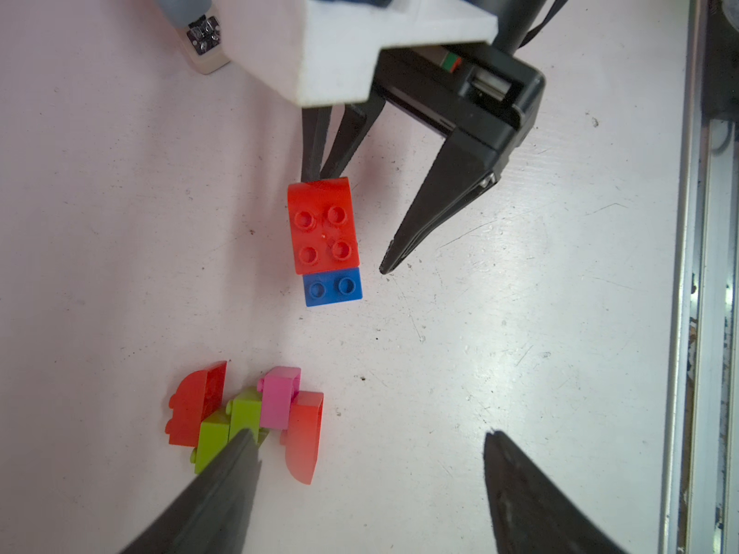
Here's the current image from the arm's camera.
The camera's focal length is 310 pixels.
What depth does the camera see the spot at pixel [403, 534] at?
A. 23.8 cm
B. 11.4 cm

A. 23.8 cm

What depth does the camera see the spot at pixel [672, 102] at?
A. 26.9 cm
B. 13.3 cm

A. 26.9 cm

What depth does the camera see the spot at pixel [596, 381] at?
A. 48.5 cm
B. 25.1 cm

B. 25.1 cm

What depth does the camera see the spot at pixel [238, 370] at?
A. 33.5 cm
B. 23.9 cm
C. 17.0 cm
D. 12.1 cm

B. 23.9 cm

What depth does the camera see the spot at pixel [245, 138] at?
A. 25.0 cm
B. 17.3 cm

A. 25.0 cm

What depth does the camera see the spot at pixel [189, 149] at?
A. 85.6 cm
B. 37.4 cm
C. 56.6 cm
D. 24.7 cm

D. 24.7 cm

